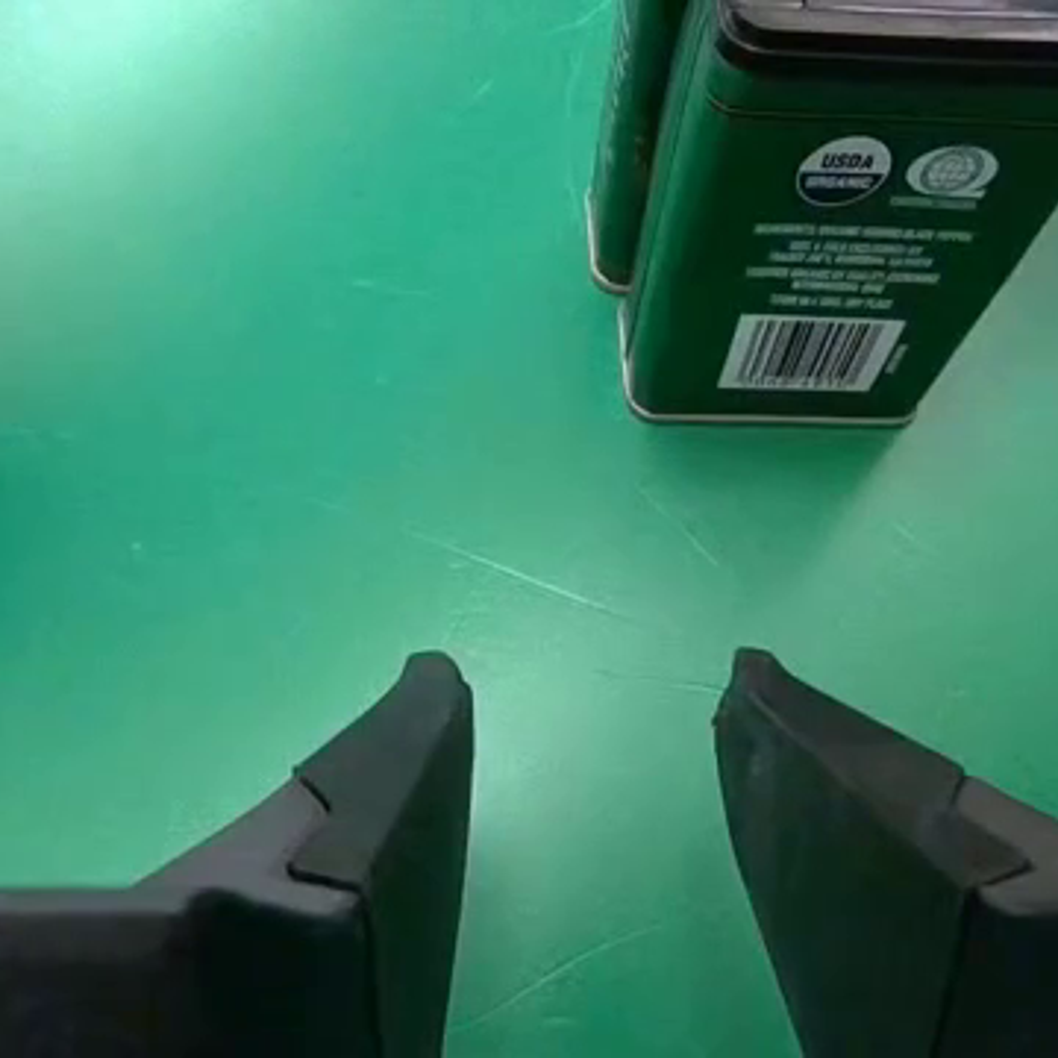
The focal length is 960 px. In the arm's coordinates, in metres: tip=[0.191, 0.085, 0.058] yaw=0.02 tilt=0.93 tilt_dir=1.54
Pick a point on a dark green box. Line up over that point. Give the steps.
Dark green box: at (877, 210)
Where the gripper would land: (547, 833)
Error right in the image ≈ 0.045 m
Error up in the image ≈ 0.074 m
Image right, in the arm's axes = (cos(yaw), sin(yaw)) = (cos(0.02), sin(0.02)) = (1.000, 0.020)
Image up, in the arm's axes = (-sin(yaw), cos(yaw)) = (-0.020, 1.000)
Move = error right × image right + error up × image up = 0.045 × (1.000, 0.020) + 0.074 × (-0.020, 1.000) = (0.044, 0.075) m
Goal = tip + move = (0.191, 0.085) + (0.044, 0.075) = (0.235, 0.160) m
Distance to move = √(0.044² + 0.075²) = 0.087 m
Lined up before the move (within 0.02 m)? 0.087 ≥ 0.02, so no
